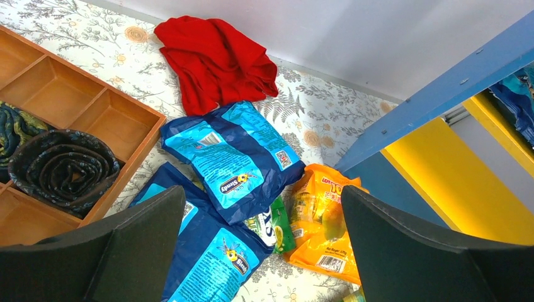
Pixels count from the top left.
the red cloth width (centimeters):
16.1
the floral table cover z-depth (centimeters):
60.5
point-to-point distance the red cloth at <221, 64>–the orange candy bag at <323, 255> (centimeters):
35.9
